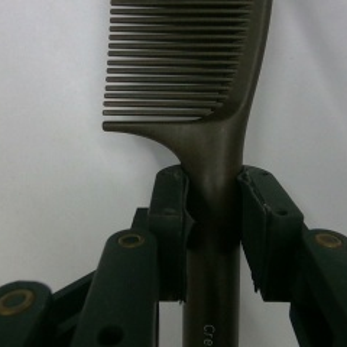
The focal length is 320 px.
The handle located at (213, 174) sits 0.080 metres from the camera.
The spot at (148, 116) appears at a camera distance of 0.083 metres.
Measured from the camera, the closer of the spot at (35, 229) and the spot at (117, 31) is the spot at (117, 31).
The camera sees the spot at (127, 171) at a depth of 0.117 metres.
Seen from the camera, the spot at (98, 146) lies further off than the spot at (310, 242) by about 0.051 metres.
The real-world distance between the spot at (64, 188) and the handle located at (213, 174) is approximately 0.062 metres.
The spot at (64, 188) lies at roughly 0.117 metres from the camera.
